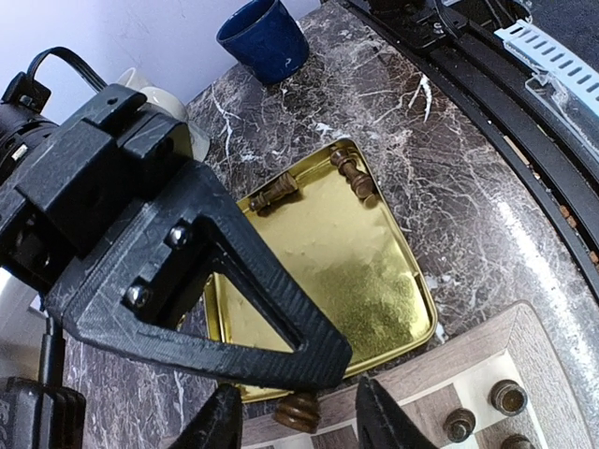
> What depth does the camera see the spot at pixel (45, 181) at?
That's 0.061 metres.
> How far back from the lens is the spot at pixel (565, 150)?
The depth is 0.162 metres.
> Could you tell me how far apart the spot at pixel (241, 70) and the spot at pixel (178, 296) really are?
Best guess: 0.423 metres.
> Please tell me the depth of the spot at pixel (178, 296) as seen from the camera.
Looks like 0.109 metres.
